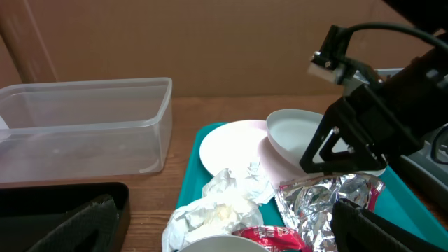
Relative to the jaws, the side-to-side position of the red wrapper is 5.7 centimeters to the right.
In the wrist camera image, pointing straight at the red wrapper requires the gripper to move down.
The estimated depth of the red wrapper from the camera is 23.7 centimeters.
